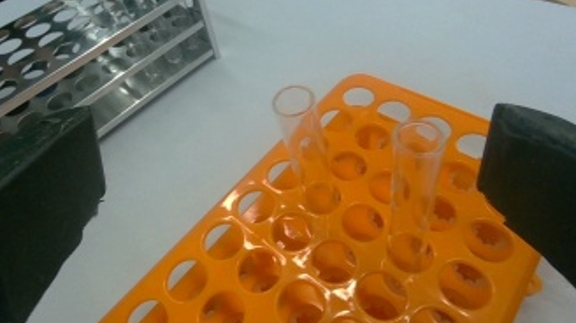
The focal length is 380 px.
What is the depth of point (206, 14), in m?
0.317
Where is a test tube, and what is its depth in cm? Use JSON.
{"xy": [420, 139], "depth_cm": 11.8}
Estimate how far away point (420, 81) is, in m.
0.289
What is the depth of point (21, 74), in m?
0.248
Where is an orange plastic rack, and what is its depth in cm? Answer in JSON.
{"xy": [278, 265], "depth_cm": 16.2}
